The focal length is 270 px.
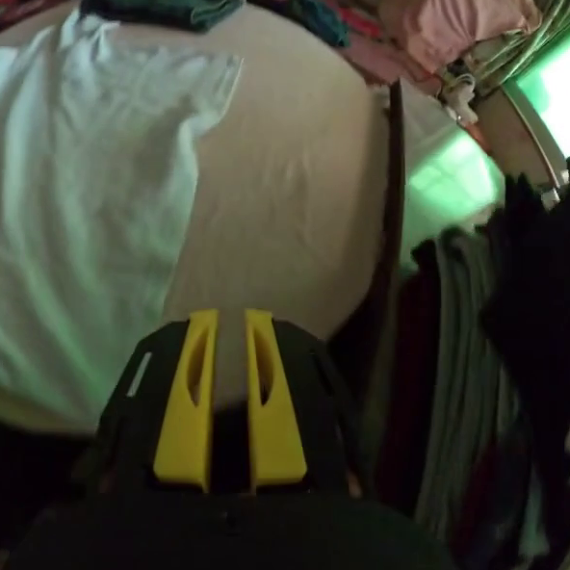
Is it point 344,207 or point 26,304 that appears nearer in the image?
point 26,304

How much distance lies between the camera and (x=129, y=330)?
0.204 metres

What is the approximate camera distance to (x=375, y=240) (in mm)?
343

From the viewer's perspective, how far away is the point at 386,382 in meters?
0.239

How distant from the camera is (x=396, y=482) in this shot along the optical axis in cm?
19.3

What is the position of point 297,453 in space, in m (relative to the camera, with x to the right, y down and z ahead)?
(0.005, 0.042, 0.060)

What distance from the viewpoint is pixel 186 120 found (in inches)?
11.24

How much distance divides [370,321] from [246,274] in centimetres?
14.2

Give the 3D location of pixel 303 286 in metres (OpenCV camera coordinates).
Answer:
(0.020, 0.001, 0.283)

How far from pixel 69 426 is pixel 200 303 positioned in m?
0.165

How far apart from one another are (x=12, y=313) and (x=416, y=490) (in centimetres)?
39.6

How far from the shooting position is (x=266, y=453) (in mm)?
59

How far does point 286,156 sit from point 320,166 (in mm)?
47

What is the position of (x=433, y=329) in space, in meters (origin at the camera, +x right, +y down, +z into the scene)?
(0.132, 0.035, 0.222)

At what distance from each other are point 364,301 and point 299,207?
0.129 meters

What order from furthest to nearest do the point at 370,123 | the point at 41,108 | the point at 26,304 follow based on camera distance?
the point at 370,123 → the point at 41,108 → the point at 26,304

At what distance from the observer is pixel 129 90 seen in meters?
0.270

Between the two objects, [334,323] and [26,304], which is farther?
[334,323]

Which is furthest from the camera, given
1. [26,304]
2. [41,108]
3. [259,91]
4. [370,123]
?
[370,123]

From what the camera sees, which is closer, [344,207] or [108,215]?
[108,215]

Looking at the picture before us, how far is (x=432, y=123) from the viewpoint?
45.9 cm

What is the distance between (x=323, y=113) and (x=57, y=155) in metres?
0.371

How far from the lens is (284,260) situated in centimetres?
28.2
